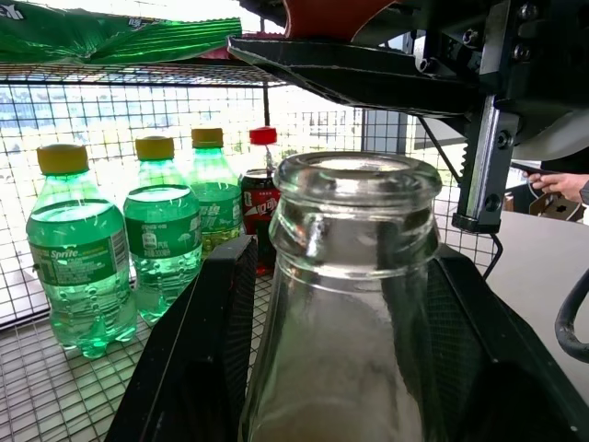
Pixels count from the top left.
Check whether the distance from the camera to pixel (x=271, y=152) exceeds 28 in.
no
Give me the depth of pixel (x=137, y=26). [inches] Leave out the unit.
7.3
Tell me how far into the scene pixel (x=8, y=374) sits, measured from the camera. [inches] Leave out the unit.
10.5
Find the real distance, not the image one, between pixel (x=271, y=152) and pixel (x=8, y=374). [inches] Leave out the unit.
11.7
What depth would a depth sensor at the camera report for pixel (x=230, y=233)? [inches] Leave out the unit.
14.5
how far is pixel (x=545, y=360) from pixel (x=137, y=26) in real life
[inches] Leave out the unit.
8.5
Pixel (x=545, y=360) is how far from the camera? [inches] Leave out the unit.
2.4
